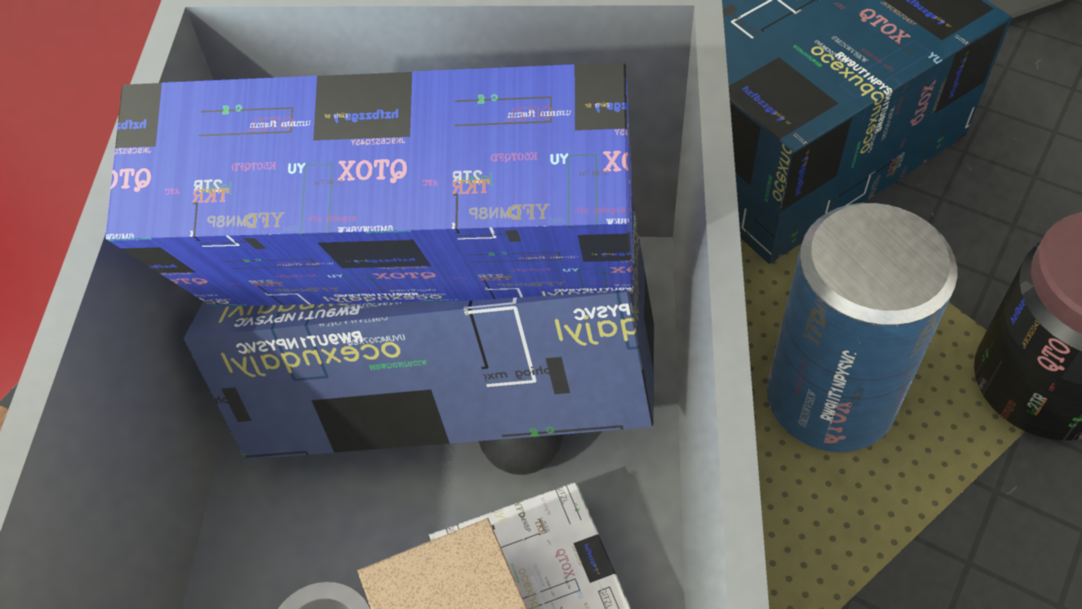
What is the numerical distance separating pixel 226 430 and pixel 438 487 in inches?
4.64

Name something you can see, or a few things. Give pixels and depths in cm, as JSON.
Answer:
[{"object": "box", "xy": [379, 185], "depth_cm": 37.5}]

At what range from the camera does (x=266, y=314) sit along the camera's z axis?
48.3cm

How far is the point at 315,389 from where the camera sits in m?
0.493

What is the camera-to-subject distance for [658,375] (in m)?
0.575

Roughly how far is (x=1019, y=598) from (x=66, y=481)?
41.4 centimetres

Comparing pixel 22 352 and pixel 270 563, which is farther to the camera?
pixel 22 352

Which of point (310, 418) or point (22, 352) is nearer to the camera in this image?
point (310, 418)

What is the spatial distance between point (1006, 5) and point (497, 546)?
0.522m

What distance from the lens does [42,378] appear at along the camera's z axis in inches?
15.37

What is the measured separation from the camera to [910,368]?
0.490 meters

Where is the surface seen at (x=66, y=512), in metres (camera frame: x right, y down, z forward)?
(-0.174, 0.076, 0.400)

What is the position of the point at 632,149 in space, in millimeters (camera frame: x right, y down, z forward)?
(48, -81, 571)

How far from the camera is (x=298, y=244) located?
38.6 cm

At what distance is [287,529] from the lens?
533 mm

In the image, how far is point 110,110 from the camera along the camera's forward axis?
162.5cm

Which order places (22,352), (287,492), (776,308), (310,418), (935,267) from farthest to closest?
(22,352) > (776,308) > (287,492) > (310,418) > (935,267)

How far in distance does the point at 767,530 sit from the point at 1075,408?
0.156m
